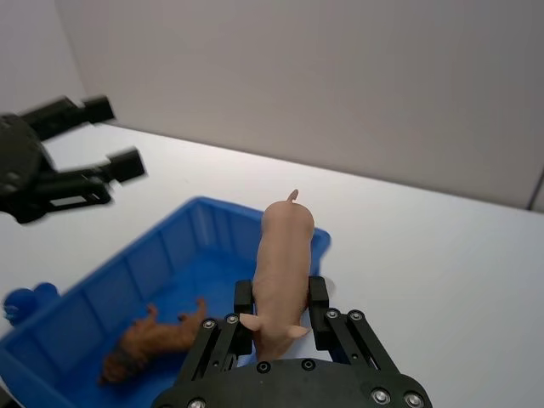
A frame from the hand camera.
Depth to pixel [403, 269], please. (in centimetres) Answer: 38.3
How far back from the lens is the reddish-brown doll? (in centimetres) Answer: 28.5
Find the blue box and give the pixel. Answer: [110, 280]
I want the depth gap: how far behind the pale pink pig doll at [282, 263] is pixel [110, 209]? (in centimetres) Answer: 37.0
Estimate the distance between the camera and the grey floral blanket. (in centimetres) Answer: Not in frame
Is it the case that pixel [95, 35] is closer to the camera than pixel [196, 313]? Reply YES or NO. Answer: NO
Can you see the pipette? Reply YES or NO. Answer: NO
